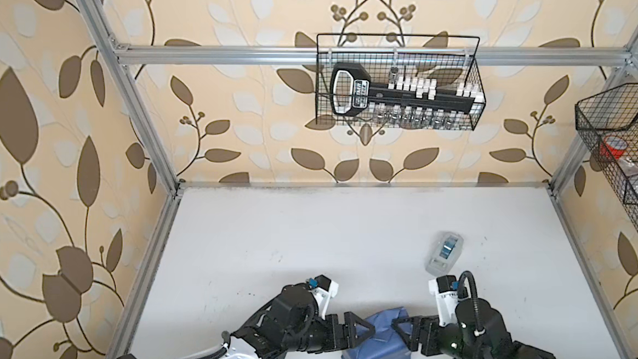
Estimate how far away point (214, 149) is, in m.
1.162
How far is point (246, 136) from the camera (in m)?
1.130
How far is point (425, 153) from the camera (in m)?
1.169
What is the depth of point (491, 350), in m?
0.627
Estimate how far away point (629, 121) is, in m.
0.895
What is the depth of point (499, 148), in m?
1.150
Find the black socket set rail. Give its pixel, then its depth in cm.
(402, 98), 85.5 cm
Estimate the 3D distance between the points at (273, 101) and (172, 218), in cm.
45.0
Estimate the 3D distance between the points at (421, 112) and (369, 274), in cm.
41.8
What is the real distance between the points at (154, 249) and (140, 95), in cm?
41.6
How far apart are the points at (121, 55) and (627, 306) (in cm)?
133.4
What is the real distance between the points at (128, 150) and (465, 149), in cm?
91.7
